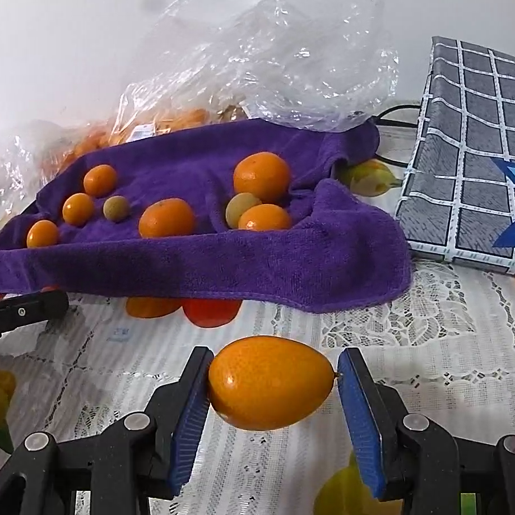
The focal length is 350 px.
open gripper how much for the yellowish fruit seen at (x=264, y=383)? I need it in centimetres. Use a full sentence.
The span of the yellowish fruit seen at (x=264, y=383) from edge to edge is 3.9 cm.
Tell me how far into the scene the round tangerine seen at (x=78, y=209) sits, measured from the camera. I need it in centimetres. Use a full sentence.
In this image, the depth of the round tangerine seen at (x=78, y=209) is roughly 29.3 cm.
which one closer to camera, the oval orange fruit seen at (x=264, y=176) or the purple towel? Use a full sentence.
Of the oval orange fruit seen at (x=264, y=176) and the purple towel, the one in front from the camera's view is the purple towel.
